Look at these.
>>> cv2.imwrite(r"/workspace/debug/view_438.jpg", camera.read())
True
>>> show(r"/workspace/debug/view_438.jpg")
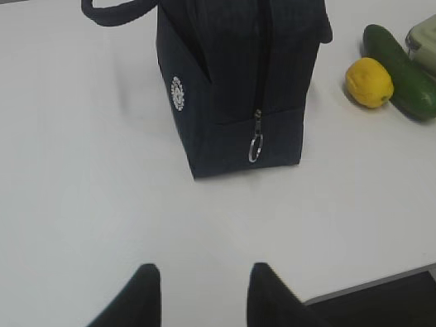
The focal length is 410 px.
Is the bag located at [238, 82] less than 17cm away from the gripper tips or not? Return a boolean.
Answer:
false
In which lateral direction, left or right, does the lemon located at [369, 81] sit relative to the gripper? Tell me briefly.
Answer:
Right, no doubt.
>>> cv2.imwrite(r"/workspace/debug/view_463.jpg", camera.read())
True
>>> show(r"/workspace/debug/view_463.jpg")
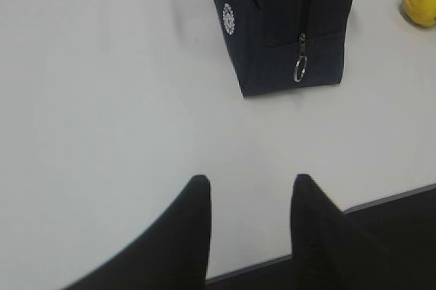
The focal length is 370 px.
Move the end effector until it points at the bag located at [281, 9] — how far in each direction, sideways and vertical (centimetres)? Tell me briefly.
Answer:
Correction is 2.9cm right and 3.5cm up.
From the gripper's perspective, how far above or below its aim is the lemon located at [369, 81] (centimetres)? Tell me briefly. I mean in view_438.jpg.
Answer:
A correction of 1.8cm up.
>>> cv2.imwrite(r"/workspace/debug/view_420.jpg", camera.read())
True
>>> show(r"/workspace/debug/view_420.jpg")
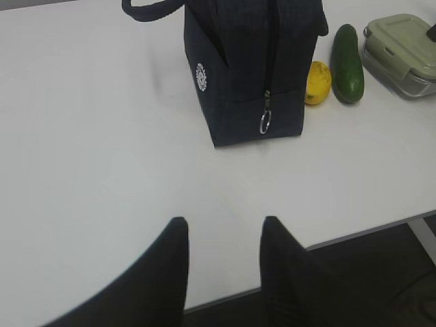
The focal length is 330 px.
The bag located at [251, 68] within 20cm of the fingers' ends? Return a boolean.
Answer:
false
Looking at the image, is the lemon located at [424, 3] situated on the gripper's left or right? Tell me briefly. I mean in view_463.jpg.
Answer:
From what I can see, right.
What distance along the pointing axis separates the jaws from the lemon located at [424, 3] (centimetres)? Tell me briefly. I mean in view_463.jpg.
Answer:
Approx. 38.7cm.
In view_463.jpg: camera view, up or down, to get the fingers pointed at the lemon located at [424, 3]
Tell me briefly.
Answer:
Up.
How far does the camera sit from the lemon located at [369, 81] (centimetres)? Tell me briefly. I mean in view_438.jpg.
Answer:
The camera is 47.2cm from the lemon located at [369, 81].
